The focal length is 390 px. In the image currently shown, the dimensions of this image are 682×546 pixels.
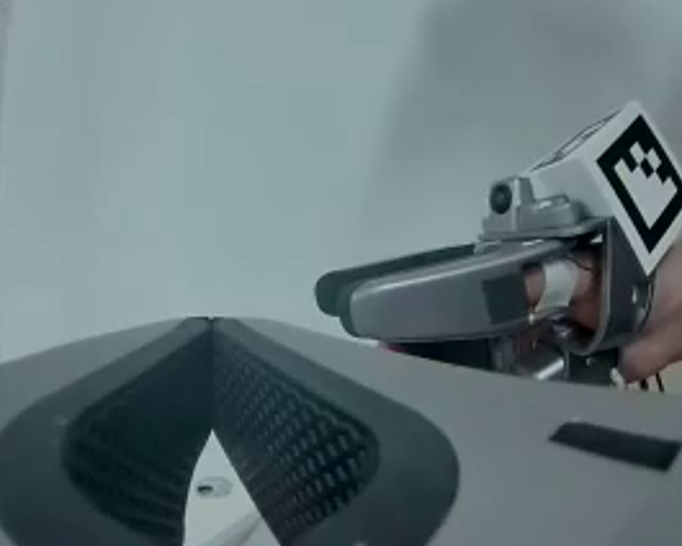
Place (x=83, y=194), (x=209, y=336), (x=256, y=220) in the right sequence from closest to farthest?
(x=209, y=336) < (x=256, y=220) < (x=83, y=194)

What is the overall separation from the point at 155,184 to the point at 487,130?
69.0 centimetres

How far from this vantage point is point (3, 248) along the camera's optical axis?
0.765 m

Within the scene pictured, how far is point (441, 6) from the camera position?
0.508 m

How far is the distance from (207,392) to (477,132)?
0.537 metres

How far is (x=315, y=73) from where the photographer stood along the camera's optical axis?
60.7 cm

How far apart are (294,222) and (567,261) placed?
53.6cm

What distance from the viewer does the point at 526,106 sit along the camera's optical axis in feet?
1.663

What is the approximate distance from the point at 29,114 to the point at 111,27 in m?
0.351

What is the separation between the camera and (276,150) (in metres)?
0.665

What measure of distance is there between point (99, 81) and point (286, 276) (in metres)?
0.781

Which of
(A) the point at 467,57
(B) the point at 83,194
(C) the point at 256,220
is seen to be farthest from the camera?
(B) the point at 83,194

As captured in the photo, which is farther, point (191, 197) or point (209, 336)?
point (191, 197)

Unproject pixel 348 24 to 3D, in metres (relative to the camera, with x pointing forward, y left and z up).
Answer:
(0.566, -0.033, 0.403)

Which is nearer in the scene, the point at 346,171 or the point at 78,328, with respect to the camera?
the point at 346,171

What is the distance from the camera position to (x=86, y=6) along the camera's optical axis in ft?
2.644

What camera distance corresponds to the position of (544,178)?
215 mm

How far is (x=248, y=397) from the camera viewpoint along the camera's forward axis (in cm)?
10.6

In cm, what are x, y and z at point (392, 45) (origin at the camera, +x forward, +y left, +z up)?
(54.9, -9.8, 34.3)

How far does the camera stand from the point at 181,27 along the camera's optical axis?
697 mm

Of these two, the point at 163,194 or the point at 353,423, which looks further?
the point at 163,194

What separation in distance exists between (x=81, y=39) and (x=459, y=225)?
44.30 inches

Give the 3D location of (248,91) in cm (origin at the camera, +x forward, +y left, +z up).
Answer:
(66.4, 16.6, 33.8)
